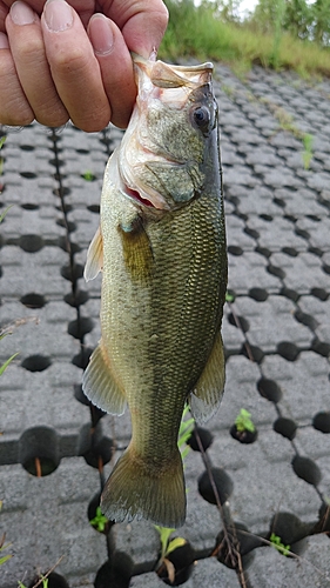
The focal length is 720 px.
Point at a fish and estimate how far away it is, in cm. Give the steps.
Position in the image: (160, 285)
Edge pixels: (146, 518), (174, 66)
Size in pixels = sqrt((174 - 146)^2 + (518 - 66)^2) = 453 px
Actual size ≈ 24.5 cm
Depth = focal length * actual size / size in pixels = 720 * 24.5 / 453 = 38.9 cm
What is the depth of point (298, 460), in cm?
52.7
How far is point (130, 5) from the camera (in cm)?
40.2
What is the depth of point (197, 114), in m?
0.392
